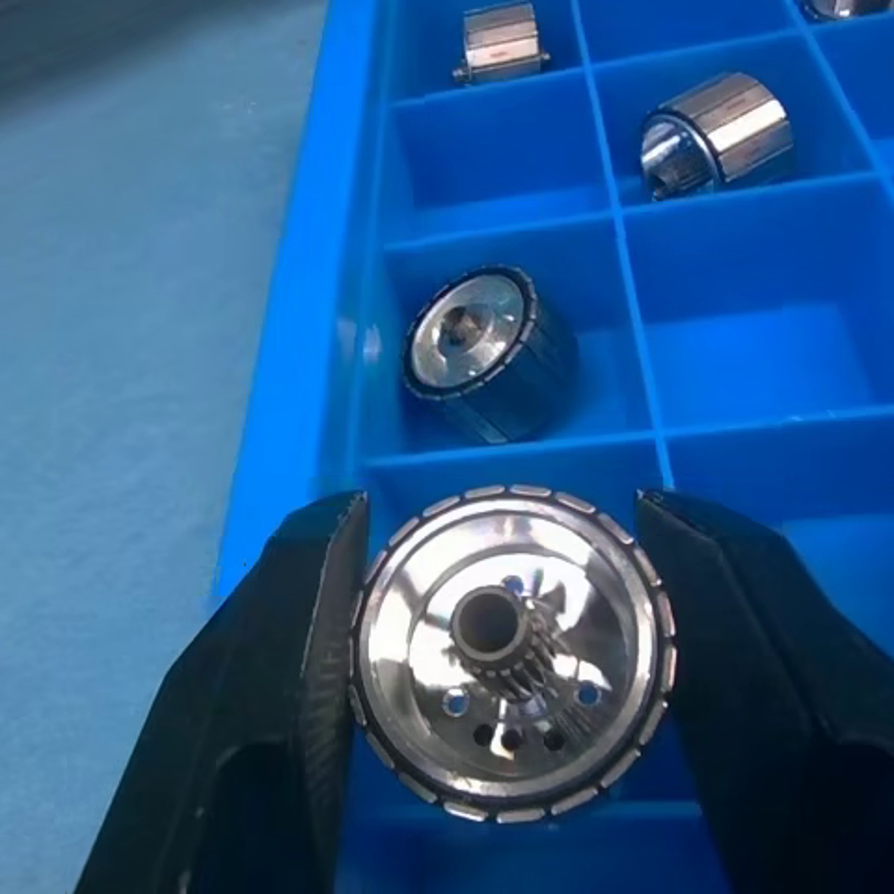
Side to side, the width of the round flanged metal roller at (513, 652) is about 3.8 cm.
